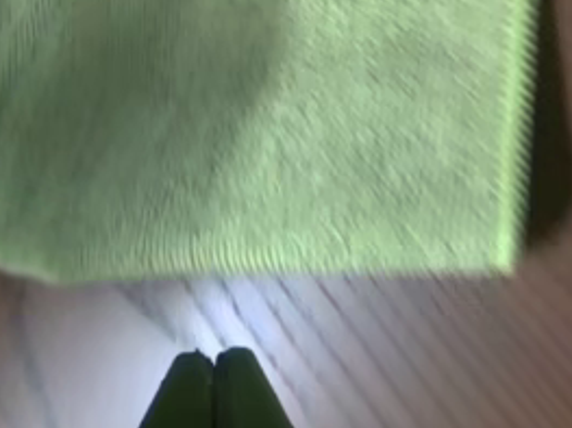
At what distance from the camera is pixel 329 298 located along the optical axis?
7.50 inches

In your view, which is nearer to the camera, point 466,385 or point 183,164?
point 466,385

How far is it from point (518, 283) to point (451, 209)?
0.076ft

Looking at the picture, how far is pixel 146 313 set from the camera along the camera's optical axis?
0.213m

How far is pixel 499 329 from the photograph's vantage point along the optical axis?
176 millimetres

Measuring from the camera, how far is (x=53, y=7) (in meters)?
0.213

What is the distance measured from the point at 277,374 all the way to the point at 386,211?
0.056 meters

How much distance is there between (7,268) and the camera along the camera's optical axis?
0.738 feet

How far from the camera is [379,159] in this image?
7.01 inches

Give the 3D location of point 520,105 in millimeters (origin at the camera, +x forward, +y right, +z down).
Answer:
(164, 52, -25)

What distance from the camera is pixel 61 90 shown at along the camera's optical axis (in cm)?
21.5

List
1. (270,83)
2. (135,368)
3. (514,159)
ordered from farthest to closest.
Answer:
(135,368), (270,83), (514,159)

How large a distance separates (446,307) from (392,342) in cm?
1.7

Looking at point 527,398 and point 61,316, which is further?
point 61,316

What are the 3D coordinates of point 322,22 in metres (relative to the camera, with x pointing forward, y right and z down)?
(0.179, 0.009, -0.049)

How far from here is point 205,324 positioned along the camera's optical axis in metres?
0.206

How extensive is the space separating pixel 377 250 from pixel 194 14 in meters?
0.083

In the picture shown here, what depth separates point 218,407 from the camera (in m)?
0.078

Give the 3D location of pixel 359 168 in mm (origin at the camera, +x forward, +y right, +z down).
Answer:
(180, 18, -12)

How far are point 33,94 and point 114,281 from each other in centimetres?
6.6

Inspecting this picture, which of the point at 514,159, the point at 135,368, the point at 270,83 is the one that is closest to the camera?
the point at 514,159

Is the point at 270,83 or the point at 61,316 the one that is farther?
the point at 61,316

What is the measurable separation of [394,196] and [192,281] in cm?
6.5
